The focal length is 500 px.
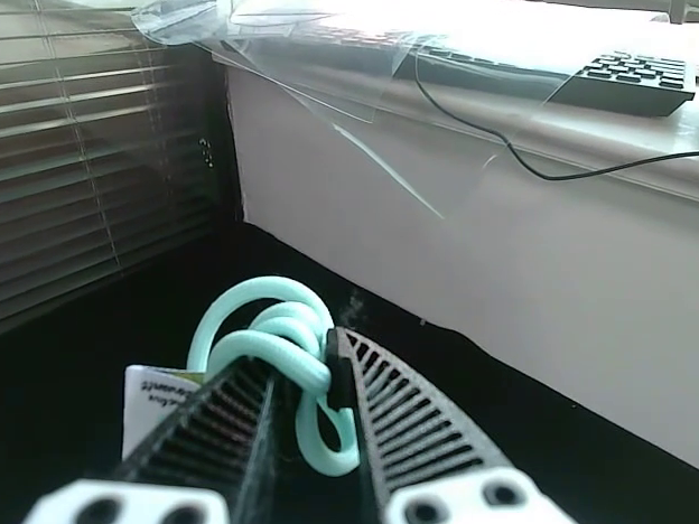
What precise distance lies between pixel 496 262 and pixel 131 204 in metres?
0.46

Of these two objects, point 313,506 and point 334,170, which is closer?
point 313,506

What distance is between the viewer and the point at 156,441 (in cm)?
8.9

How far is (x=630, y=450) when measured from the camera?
433 millimetres

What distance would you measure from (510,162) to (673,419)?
25.3 centimetres

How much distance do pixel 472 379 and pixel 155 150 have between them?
18.59 inches

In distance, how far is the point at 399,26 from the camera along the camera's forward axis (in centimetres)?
45.9

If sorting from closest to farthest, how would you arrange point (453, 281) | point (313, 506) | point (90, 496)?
point (90, 496), point (313, 506), point (453, 281)

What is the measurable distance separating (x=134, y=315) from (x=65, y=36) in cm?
30.6

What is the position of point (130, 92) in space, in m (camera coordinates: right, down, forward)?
(-0.256, -0.198, 0.598)

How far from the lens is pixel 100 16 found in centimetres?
54.3

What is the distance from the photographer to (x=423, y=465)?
85mm

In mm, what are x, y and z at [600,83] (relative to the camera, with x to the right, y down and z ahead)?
(178, -127, 356)

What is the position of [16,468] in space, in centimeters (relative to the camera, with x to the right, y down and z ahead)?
(-28.3, 17.5, 43.2)

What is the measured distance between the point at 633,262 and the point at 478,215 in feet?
0.43

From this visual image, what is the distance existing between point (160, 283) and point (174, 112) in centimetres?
21.7

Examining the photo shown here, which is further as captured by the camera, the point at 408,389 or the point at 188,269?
the point at 188,269

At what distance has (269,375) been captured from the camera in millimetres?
119

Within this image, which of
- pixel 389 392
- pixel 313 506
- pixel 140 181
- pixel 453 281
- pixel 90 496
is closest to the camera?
pixel 90 496

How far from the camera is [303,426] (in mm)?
129

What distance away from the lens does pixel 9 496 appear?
1.346ft

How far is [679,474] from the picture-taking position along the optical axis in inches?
16.38

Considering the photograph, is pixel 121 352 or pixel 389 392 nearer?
pixel 389 392
